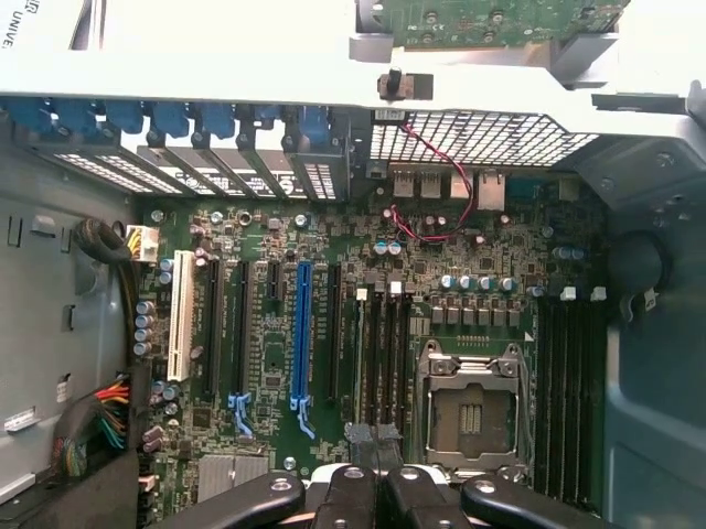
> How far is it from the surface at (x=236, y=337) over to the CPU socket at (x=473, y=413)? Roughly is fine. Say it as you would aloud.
one hundred sixty-nine millimetres
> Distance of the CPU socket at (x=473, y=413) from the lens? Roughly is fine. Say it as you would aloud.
two hundred ninety-three millimetres
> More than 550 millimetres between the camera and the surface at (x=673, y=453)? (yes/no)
no
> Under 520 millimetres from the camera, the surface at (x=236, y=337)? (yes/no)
yes
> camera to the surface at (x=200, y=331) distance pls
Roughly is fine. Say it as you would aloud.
two hundred ninety-nine millimetres
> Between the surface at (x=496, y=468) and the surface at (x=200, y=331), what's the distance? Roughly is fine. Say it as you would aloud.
two hundred twenty-two millimetres
